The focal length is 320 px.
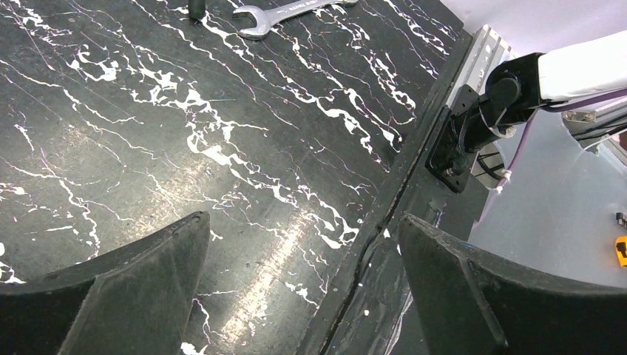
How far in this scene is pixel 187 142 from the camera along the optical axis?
1.089 ft

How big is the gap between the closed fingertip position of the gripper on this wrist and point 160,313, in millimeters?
71

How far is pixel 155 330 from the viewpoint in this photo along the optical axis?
0.097m

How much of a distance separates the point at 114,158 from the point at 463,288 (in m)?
0.313

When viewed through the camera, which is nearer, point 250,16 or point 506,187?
point 250,16

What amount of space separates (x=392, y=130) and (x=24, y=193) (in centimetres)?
41.3

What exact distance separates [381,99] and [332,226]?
21.0 centimetres

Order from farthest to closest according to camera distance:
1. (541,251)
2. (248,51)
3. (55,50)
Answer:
(541,251) > (248,51) > (55,50)

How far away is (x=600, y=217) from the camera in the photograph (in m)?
0.602

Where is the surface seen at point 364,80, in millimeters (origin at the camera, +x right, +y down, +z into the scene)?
(81, -144, 460)

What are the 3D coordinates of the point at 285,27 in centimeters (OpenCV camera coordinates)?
(-3.1, -20.7, 43.2)

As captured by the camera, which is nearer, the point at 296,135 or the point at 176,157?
the point at 176,157

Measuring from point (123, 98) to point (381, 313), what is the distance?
0.360 meters

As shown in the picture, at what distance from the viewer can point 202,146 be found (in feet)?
1.105

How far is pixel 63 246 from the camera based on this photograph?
0.264 meters

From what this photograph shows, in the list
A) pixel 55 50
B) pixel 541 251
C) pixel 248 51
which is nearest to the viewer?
pixel 55 50

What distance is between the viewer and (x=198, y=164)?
1.081ft

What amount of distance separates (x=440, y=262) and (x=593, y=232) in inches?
26.66

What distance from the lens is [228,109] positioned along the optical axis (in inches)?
14.24

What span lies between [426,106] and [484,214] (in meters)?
0.187

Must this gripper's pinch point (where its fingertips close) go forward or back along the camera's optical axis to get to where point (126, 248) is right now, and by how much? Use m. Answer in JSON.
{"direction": "back", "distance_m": 0.051}

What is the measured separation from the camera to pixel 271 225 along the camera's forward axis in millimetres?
341

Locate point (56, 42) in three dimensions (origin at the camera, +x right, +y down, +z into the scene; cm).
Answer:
(-24.7, -13.6, 31.0)

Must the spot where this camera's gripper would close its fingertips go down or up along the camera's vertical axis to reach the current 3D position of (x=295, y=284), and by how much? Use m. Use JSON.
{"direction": "down", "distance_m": 0.090}

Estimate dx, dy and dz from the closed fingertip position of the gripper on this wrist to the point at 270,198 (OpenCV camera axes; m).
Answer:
(-0.039, 0.002, 0.200)

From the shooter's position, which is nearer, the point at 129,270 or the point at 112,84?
the point at 129,270

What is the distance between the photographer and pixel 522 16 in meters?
0.595
